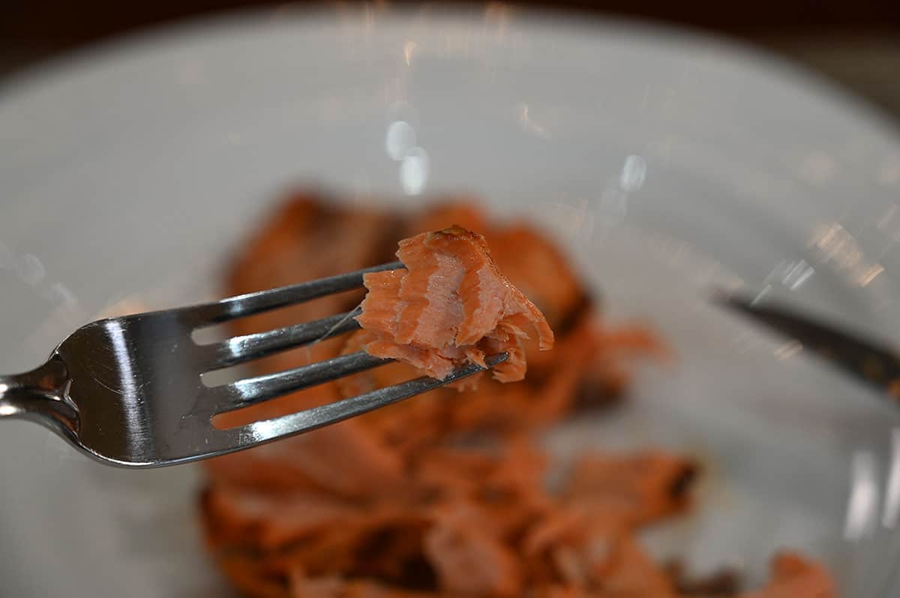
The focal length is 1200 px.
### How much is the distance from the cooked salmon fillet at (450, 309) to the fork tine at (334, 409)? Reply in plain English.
distance from the cooked salmon fillet at (450, 309) to the fork tine at (334, 409) is roughly 0.024m

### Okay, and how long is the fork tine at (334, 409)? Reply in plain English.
The longest measurement of the fork tine at (334, 409) is around 0.047m.

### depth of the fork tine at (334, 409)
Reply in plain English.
Measured from the camera, the fork tine at (334, 409) is 0.183m away.

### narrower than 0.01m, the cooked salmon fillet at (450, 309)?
No

